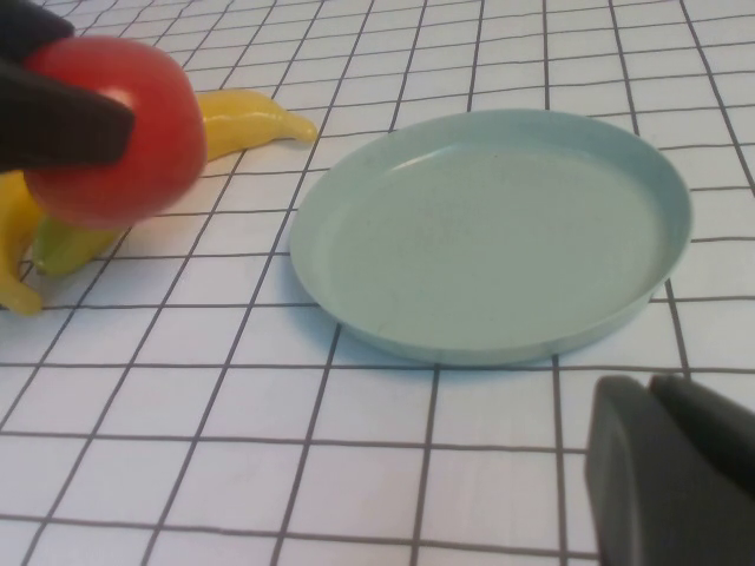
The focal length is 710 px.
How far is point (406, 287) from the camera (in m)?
0.35
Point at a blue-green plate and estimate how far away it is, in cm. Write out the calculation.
Location: (496, 225)
Edges: (290, 237), (689, 237)
Size in the image = 689 - 290 = 399 px
Actual size ≈ 19.2 cm
Distance from the camera = focal length * actual size / size in the image = 710 * 19.2 / 399 = 34.2 cm
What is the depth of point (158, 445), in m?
0.30
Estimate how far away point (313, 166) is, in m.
0.46
